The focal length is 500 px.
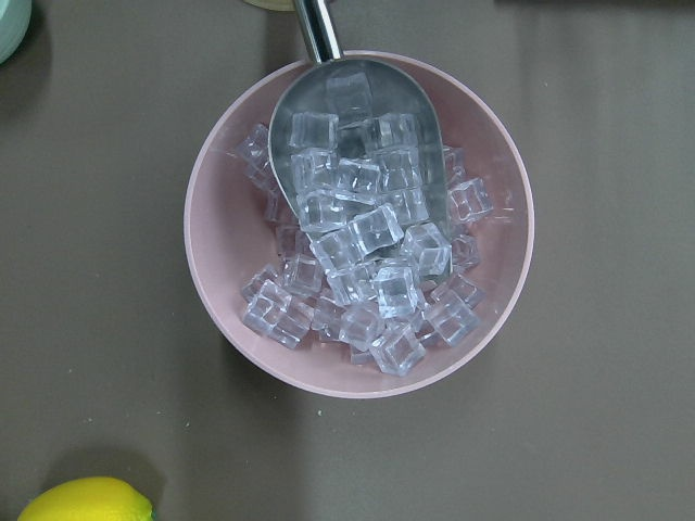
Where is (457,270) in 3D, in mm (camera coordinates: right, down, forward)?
(74, 8, 343)

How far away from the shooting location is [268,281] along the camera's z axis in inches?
12.37

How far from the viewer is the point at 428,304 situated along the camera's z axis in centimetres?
30.9

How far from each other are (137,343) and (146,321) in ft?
0.06

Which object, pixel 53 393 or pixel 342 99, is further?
pixel 53 393

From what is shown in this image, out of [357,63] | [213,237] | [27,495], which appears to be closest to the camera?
[357,63]

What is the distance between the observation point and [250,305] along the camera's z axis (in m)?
0.31

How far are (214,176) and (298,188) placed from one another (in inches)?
2.07

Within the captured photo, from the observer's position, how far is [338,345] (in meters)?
0.34

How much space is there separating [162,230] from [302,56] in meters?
0.17

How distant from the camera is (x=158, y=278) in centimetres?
38.0

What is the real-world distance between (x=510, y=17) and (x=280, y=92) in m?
0.21

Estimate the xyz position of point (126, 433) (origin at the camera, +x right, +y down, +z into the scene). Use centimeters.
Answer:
(-16.5, 13.0, 37.3)

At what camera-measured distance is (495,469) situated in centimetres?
37.1

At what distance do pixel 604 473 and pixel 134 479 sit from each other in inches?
13.70

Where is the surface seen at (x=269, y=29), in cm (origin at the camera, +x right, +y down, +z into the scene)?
(-6.2, -17.9, 39.2)

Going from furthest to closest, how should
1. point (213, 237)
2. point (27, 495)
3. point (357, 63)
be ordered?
point (27, 495), point (213, 237), point (357, 63)

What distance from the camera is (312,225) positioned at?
29.6 centimetres

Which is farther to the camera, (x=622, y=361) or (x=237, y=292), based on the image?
(x=622, y=361)

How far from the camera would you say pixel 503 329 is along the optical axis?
377 millimetres

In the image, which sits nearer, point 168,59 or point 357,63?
point 357,63

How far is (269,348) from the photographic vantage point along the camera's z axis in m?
0.30

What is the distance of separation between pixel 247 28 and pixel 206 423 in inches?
11.98
